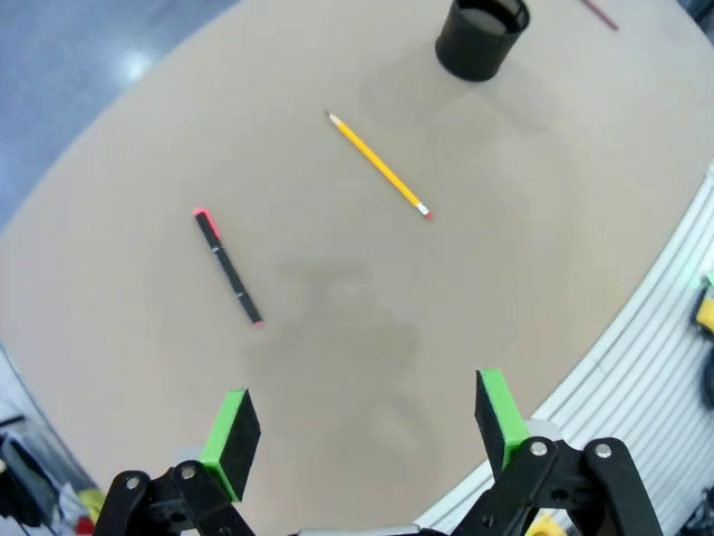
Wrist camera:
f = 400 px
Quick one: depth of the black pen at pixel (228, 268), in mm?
approximately 390 millimetres
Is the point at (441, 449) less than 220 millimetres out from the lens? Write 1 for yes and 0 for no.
0
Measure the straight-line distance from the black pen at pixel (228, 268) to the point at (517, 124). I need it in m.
approximately 0.357 metres
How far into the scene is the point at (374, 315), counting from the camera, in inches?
approximately 15.9 inches
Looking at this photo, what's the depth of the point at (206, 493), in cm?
approximately 8.4 centimetres
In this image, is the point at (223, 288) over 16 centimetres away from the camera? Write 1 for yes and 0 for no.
1
